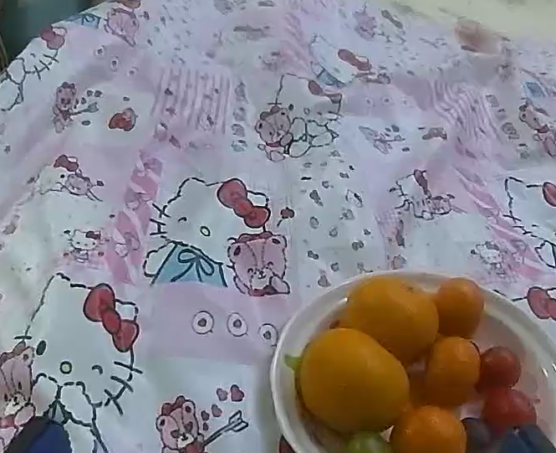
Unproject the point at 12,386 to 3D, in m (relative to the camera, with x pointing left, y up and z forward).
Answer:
(0.154, -0.089, 0.260)

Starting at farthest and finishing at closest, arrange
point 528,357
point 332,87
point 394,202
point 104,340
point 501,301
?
1. point 332,87
2. point 394,202
3. point 501,301
4. point 528,357
5. point 104,340

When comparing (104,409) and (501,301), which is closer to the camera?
(104,409)

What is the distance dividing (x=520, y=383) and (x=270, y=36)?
0.507 meters

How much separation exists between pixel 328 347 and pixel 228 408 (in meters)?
0.067

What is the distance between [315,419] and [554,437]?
0.149 m

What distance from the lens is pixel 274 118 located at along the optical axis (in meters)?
0.537

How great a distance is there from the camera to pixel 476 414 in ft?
0.955

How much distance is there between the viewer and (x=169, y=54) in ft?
1.894

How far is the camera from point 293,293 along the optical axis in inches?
14.13

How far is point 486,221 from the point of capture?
440mm

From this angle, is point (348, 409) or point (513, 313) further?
point (513, 313)

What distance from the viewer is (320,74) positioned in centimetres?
59.9

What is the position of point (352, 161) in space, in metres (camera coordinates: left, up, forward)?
(-0.069, 0.061, 0.475)

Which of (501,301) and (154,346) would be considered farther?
(501,301)

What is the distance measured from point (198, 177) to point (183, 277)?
12.7 centimetres

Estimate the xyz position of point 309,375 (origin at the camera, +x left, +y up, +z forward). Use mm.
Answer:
(-18, -81, 274)

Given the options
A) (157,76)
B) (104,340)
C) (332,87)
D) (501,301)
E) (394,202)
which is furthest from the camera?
(332,87)

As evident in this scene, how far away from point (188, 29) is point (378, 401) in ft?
1.794

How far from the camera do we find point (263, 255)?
1.241 ft

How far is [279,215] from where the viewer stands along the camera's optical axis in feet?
1.346

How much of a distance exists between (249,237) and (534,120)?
37.6cm

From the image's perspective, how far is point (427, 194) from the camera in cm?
45.9
